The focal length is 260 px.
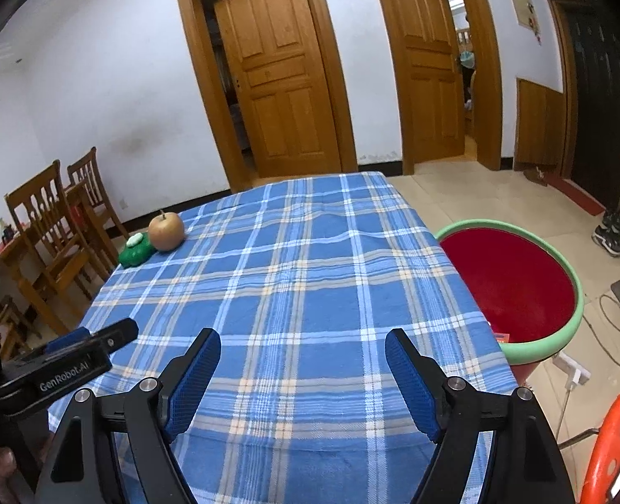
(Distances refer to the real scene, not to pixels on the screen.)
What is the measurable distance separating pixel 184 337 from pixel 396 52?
6.388ft

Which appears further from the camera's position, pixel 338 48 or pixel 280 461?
pixel 338 48

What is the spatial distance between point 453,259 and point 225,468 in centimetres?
39.8

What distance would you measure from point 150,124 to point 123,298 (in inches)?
73.11

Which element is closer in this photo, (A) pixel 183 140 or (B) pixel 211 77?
(B) pixel 211 77

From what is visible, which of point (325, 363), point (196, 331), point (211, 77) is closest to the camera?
point (325, 363)

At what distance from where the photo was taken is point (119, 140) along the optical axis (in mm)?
1552

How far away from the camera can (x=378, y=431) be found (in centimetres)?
14.1

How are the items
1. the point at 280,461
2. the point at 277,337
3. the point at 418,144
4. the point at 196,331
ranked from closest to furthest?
the point at 280,461
the point at 277,337
the point at 196,331
the point at 418,144

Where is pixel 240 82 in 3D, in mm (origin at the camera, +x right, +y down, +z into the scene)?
(-577, -1437, 1767)

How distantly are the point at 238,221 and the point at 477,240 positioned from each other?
40.3cm

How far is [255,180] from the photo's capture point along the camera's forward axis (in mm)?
2277

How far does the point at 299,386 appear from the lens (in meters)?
0.18

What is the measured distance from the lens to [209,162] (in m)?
1.77

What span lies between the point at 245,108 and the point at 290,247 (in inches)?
81.44

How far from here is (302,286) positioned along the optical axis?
0.905 feet

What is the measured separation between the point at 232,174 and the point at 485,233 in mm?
1842

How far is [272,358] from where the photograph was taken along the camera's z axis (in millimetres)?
209

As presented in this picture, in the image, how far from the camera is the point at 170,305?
0.29 meters

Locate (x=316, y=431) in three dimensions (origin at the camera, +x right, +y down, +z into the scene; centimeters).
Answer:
(0.6, 12.7, 15.0)

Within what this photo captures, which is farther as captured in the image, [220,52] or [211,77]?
[220,52]

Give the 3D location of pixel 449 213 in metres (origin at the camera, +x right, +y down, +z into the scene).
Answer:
(0.818, -0.234, 1.339)

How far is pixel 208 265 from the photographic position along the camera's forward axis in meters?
0.34
